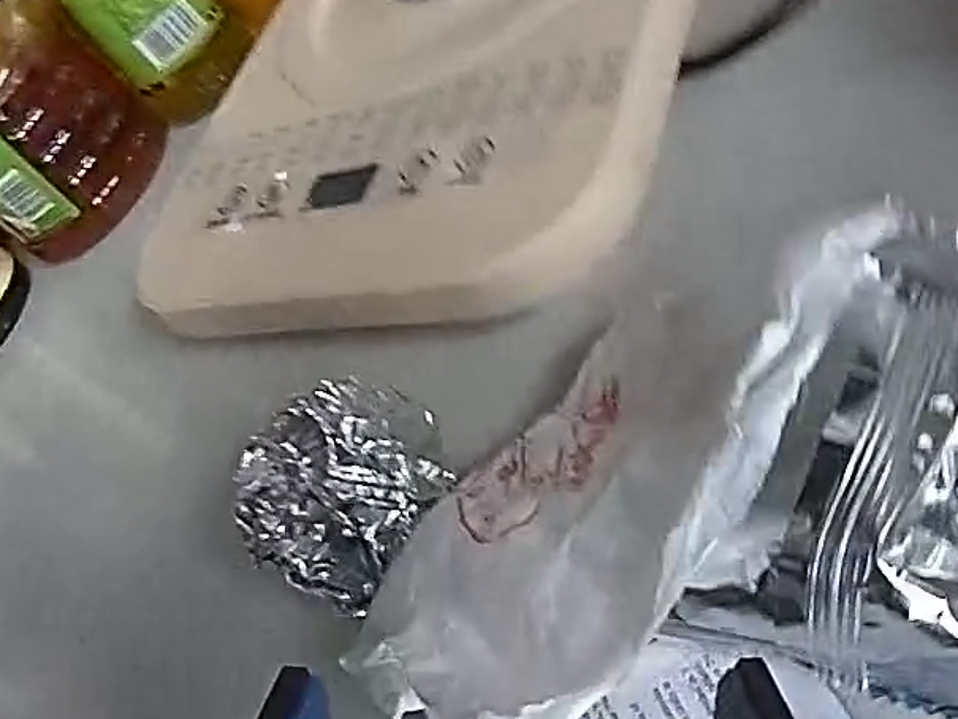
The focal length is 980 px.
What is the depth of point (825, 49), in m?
0.23
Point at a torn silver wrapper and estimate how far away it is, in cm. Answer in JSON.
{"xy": [334, 485], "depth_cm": 19.4}
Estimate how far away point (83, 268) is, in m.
0.38
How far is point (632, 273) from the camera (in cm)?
22.7
